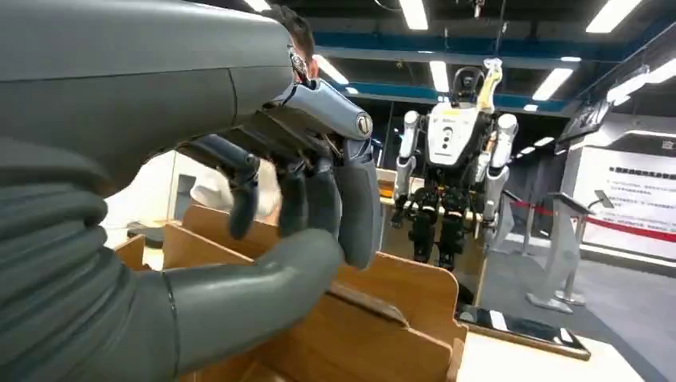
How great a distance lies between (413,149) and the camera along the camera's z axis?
2.256 metres

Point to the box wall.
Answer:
(398, 291)

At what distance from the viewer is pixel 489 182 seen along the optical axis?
75.14 inches

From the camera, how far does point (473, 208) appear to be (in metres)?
2.086

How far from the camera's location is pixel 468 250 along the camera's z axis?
2.345m
